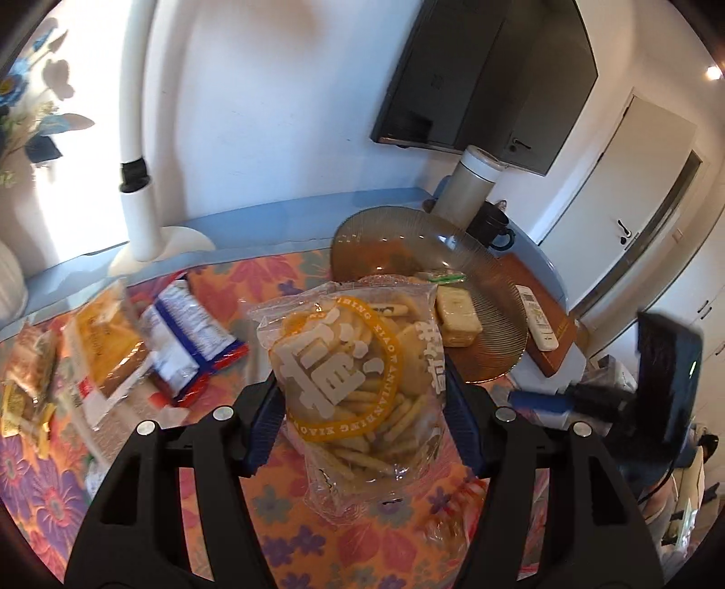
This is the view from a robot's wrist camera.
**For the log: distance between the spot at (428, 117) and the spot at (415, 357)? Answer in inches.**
15.4 in

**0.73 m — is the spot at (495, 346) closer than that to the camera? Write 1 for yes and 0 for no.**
1

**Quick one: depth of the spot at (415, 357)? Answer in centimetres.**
9.6 cm

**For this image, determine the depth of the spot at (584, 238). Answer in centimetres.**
172.5 cm

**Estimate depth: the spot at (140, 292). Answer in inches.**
9.2 in

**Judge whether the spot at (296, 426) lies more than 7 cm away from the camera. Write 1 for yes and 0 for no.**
1

